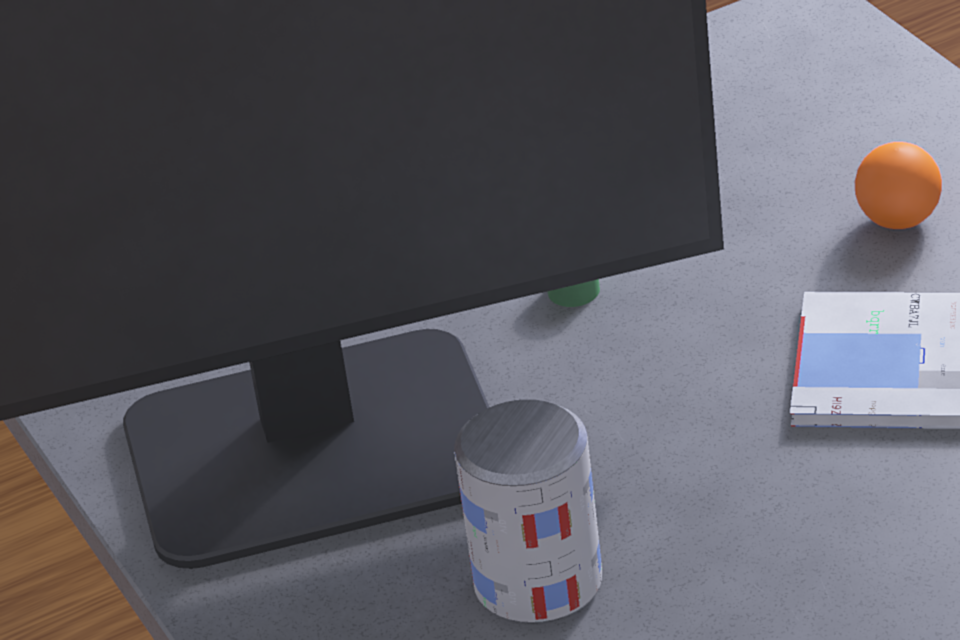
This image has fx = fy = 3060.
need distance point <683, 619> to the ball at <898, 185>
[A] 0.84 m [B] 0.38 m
B
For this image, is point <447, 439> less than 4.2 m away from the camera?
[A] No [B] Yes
B
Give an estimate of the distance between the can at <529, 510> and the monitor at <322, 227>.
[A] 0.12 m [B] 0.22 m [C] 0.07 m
B
